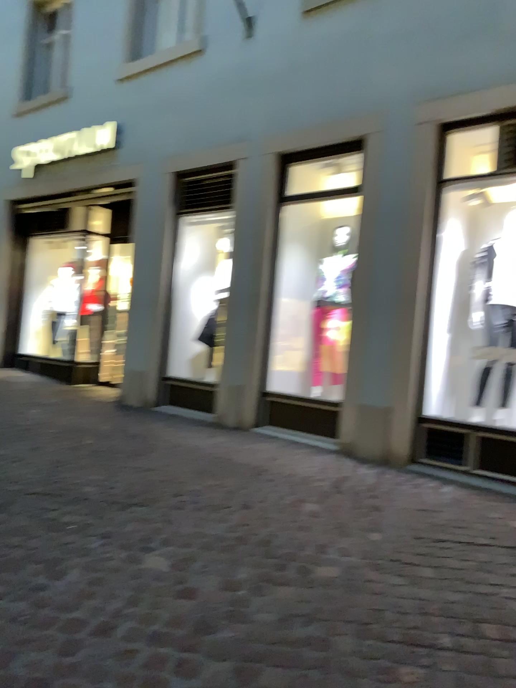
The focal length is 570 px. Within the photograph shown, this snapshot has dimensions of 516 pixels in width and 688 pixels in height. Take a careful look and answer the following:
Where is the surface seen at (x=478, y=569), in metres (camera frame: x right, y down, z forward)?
(1.03, 1.08, 2.65)

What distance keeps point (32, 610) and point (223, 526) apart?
1053 millimetres

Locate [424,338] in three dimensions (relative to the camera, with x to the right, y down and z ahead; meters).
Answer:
(1.36, 0.02, 4.62)

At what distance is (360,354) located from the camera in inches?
182

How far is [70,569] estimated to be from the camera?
8.20 ft

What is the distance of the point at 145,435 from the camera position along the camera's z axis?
16.1 ft

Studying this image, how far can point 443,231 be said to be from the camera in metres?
4.65

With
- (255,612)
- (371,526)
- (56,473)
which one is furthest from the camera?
(56,473)

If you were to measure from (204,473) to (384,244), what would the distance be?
7.41ft

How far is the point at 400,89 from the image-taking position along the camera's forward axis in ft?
14.9

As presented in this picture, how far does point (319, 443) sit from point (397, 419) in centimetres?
82

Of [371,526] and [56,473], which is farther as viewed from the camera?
[56,473]

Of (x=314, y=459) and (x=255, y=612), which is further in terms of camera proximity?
(x=314, y=459)

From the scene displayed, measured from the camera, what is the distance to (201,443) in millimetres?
4723

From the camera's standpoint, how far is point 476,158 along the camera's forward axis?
424 cm

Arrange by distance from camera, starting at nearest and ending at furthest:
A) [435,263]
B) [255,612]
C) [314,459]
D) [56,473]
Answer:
[255,612] → [56,473] → [314,459] → [435,263]

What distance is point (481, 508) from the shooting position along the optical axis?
11.3 ft

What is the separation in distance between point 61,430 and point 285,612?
3.20 metres

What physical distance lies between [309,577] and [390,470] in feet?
5.96

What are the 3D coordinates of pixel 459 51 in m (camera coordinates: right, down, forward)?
(1.51, -2.12, 4.25)

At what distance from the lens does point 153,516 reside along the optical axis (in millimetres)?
3090

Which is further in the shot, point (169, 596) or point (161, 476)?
point (161, 476)

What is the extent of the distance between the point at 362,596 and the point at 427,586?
1.05ft
